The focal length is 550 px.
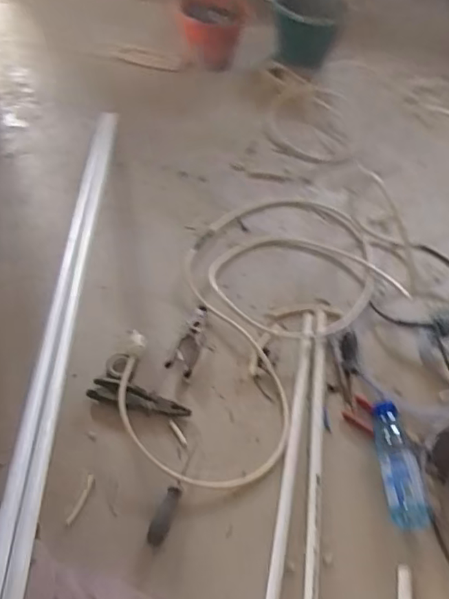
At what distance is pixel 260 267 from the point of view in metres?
1.25

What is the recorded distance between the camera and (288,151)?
1.56 meters

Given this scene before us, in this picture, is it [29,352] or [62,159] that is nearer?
[29,352]

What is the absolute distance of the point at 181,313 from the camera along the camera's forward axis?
3.628 ft

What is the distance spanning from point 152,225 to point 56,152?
0.38m

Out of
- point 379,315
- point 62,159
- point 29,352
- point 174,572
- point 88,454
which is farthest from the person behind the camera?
point 62,159

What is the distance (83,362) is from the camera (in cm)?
101.0

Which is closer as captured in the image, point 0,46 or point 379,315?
point 379,315

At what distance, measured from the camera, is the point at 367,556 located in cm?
90.4

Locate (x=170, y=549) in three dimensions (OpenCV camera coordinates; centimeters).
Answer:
(-8.3, 38.9, 81.8)

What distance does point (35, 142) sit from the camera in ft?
4.73

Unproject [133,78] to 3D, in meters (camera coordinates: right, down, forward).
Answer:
(-0.274, -0.655, 1.675)

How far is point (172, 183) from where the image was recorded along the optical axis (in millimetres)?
1378

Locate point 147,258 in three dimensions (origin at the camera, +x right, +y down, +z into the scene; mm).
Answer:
(-166, -86, 1174)

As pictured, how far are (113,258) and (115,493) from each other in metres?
0.51

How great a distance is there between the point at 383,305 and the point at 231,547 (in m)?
0.63

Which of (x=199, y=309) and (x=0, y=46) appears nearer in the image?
(x=199, y=309)

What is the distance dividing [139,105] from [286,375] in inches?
38.23

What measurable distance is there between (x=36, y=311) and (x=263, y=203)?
2.029ft

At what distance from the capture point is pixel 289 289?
3.951 feet

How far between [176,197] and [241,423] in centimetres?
60.7

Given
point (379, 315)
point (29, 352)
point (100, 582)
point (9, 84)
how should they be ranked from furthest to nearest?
point (9, 84)
point (379, 315)
point (29, 352)
point (100, 582)

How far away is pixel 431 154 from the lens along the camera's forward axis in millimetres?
1520
